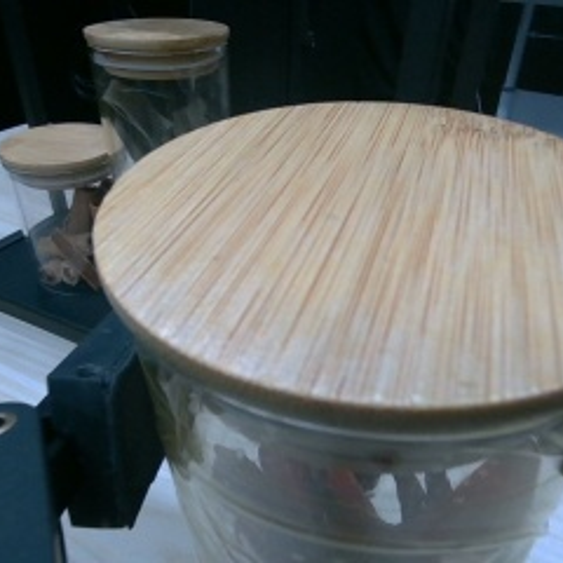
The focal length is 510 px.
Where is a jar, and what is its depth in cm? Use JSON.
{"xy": [55, 158], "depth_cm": 27.4}
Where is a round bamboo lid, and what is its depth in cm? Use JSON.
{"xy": [388, 263], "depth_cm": 5.5}
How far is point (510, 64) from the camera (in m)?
1.729
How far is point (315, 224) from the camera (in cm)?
6.2
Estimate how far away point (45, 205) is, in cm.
28.3
